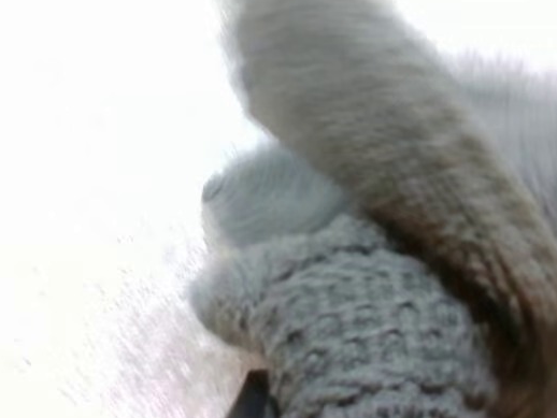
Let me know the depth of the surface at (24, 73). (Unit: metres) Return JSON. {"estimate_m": 0.265}
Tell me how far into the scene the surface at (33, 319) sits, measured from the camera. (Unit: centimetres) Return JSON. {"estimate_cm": 25.0}
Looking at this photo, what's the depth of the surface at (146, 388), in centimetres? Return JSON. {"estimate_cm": 24.1}
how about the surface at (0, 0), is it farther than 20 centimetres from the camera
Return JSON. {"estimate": true}
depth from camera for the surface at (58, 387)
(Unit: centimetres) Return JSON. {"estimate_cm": 24.2}
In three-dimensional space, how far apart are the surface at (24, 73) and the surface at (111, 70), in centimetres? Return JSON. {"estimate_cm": 3.6}
